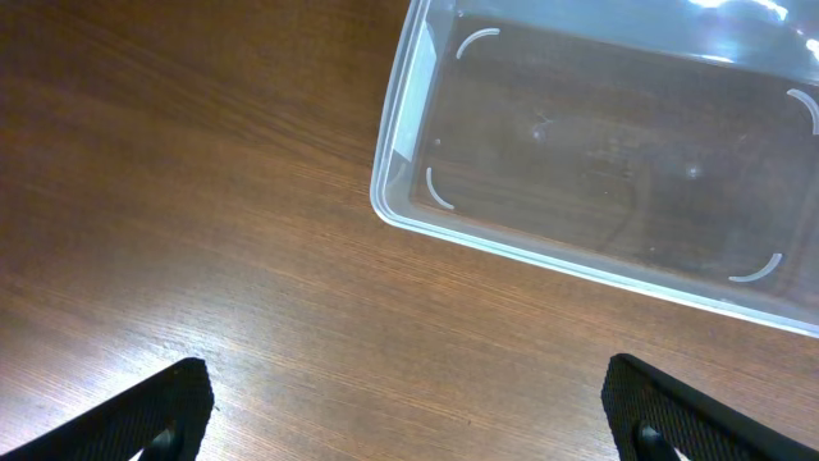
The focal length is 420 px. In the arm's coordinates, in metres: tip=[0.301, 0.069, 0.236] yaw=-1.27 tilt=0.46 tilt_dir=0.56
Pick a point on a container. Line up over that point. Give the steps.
Container: at (598, 140)
Going straight down, the gripper lands at: (447, 269)
Error right in the picture ~ 0.117 m
Error up in the picture ~ 0.103 m
Picture right, in the arm's axes = (cos(yaw), sin(yaw)) = (cos(-1.27), sin(-1.27)) = (0.296, -0.955)
Picture up, in the arm's axes = (-sin(yaw), cos(yaw)) = (0.955, 0.296)
Move = error right * picture right + error up * picture up = 0.117 * (0.296, -0.955) + 0.103 * (0.955, 0.296) = (0.133, -0.081) m
Goal = tip + move = (0.301, 0.069) + (0.133, -0.081) = (0.434, -0.012) m
Distance to move = sqrt(0.133**2 + (-0.081)**2) = 0.156 m
Lined up already (within 0.02 m)? 0.156 >= 0.02, so no
